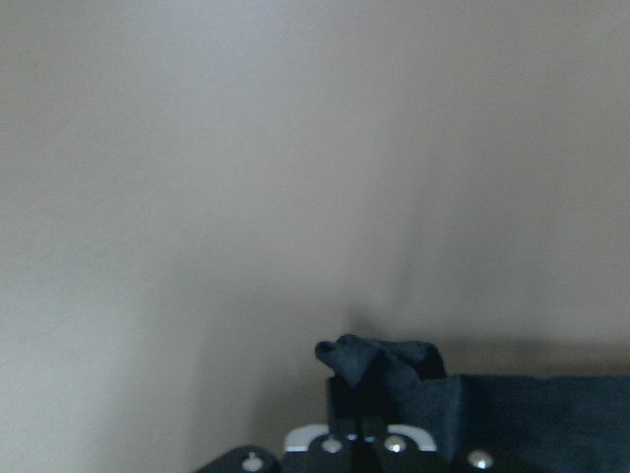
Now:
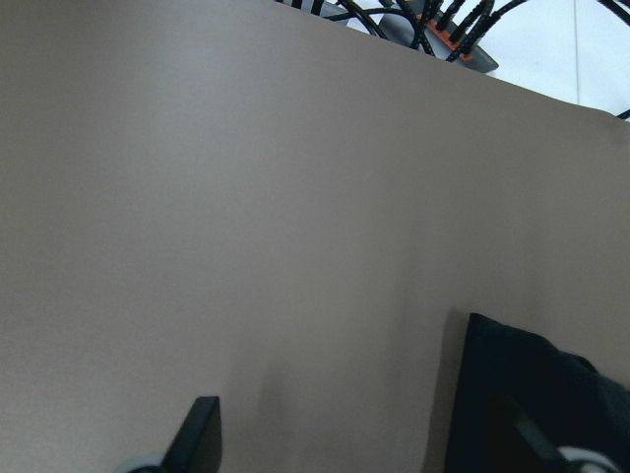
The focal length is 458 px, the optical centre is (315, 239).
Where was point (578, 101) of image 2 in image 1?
out of view
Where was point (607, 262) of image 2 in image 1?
out of view
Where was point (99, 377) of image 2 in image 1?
out of view
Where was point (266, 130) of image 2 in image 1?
out of view
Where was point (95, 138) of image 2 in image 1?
out of view
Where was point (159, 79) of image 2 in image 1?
out of view
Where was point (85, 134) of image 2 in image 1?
out of view
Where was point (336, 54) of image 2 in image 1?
out of view
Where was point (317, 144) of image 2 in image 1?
out of view
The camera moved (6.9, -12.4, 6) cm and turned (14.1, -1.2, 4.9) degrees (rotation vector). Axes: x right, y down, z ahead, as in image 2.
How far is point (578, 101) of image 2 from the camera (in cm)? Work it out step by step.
In image 1: out of view, so can't triangulate
Depth ~ 39.6 cm
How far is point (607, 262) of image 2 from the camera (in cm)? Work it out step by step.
In image 1: out of view, so can't triangulate
Depth ~ 26.2 cm
